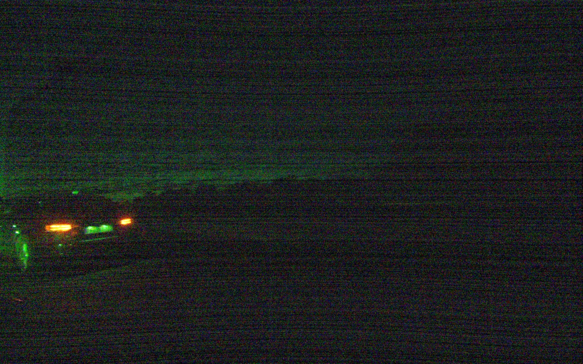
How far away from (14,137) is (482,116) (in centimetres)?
7350

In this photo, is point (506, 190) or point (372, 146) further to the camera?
point (506, 190)

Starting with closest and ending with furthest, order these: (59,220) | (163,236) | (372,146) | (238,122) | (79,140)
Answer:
(59,220), (163,236), (238,122), (372,146), (79,140)

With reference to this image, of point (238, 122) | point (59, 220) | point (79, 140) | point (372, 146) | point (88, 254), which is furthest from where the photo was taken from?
point (79, 140)

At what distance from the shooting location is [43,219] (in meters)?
5.40

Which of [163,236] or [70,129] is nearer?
[163,236]

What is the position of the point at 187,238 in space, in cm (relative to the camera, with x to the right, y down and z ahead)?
(-342, 162, 977)

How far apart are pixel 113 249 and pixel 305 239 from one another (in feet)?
11.7

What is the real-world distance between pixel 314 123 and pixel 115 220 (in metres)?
14.2

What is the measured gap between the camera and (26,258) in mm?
5593

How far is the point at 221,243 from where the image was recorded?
8.71 metres

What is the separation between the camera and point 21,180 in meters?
44.5

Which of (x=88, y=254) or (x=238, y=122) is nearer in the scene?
(x=88, y=254)

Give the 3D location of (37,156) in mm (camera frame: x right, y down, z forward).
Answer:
(-39147, -4561, 45894)

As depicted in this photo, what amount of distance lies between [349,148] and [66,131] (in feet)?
142

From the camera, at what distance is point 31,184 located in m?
46.9

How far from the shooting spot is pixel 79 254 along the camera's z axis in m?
4.88

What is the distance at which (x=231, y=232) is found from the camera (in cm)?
736

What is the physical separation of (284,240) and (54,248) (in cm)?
408

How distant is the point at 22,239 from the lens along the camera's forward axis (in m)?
5.63

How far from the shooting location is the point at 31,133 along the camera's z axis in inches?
1712

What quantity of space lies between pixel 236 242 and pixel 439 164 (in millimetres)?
36463

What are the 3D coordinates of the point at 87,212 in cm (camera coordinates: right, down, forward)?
(-359, 42, 525)
